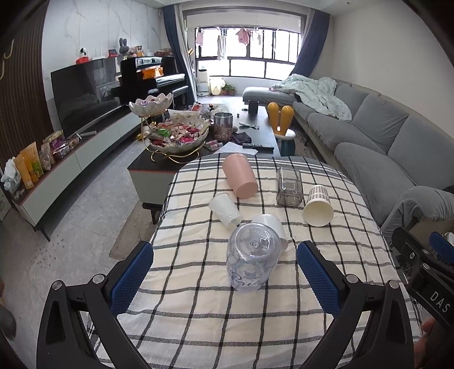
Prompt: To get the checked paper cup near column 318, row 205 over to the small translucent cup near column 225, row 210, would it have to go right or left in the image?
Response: left

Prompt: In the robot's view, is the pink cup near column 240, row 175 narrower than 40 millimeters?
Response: no

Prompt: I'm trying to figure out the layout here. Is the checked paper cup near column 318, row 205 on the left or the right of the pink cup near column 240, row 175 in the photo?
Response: right

